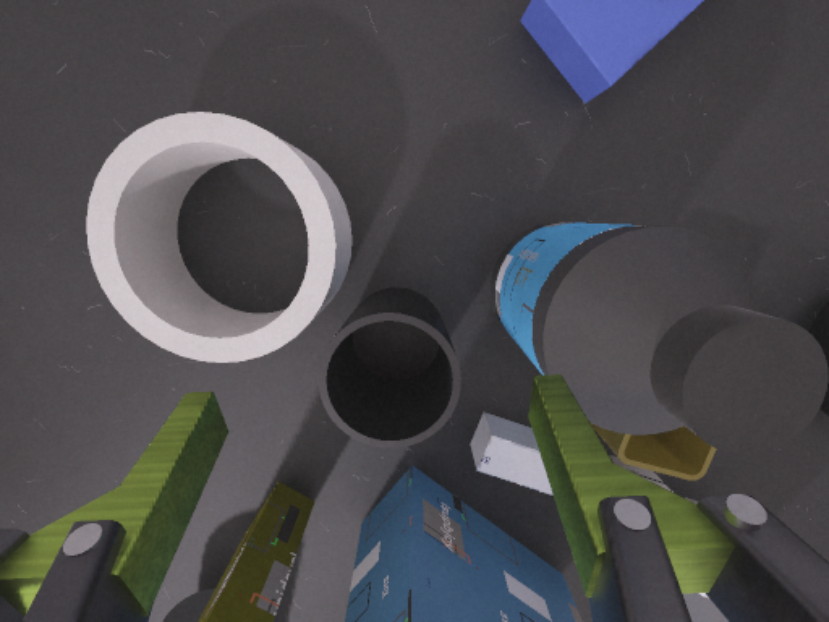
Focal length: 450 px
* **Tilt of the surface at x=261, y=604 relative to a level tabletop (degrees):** 90
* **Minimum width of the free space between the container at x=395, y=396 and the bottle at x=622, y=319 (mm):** 25
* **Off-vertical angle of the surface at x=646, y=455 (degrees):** 0
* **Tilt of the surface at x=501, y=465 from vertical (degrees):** 90
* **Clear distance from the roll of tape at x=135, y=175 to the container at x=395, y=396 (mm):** 11
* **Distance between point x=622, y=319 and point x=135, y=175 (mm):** 179
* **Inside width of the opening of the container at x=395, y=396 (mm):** 46
